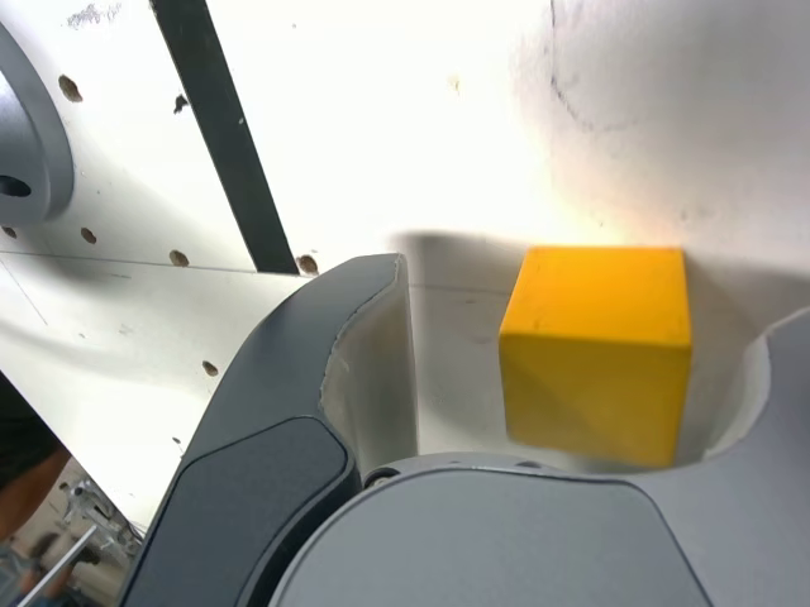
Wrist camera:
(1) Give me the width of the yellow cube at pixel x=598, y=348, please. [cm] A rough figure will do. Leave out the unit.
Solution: 4
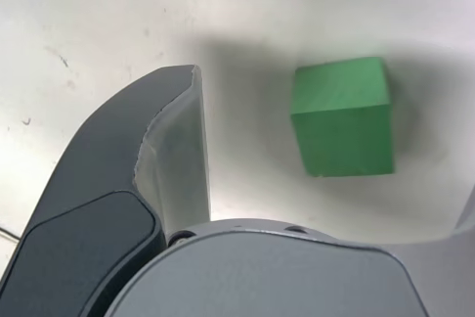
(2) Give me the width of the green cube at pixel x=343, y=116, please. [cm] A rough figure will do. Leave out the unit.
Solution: 4
